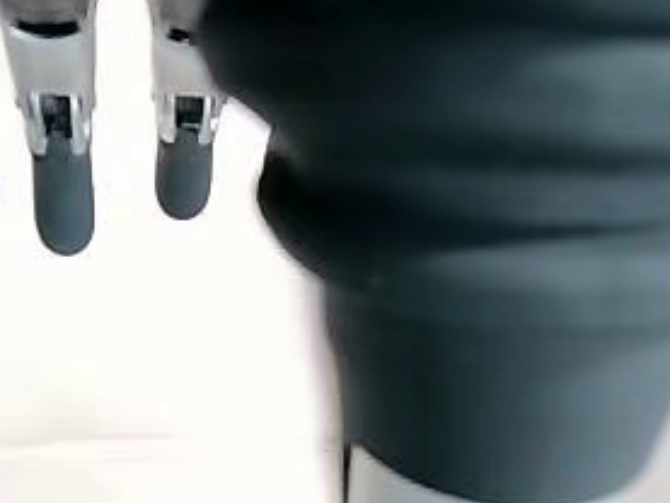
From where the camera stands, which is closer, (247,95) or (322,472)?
(247,95)

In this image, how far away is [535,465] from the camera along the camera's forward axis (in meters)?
0.07

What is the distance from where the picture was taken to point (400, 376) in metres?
0.07

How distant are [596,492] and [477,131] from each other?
0.117 ft

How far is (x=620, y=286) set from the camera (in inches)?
2.39

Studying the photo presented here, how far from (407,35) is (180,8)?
0.178 ft

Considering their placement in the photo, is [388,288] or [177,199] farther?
[177,199]

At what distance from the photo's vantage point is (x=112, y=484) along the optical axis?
1.079 ft

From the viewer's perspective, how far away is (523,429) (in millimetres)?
64

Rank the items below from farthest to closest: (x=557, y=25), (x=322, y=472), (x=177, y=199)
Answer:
1. (x=322, y=472)
2. (x=177, y=199)
3. (x=557, y=25)

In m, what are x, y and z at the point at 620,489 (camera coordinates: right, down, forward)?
(0.026, 0.022, 0.071)

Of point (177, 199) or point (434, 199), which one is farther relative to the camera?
point (177, 199)

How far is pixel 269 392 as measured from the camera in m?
0.47

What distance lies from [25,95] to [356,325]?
0.360 ft

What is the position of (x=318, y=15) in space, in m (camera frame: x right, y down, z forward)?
(-0.002, -0.016, 0.056)

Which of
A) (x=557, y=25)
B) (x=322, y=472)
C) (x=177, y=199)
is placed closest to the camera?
(x=557, y=25)

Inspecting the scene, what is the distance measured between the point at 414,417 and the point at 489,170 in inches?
0.88

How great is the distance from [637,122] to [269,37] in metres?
0.03

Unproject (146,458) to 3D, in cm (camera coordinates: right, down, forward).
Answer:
(-9.5, 10.5, 35.4)

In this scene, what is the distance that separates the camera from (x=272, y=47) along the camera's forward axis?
58 mm

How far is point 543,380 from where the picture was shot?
0.204 feet

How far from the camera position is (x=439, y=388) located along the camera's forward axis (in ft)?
0.21
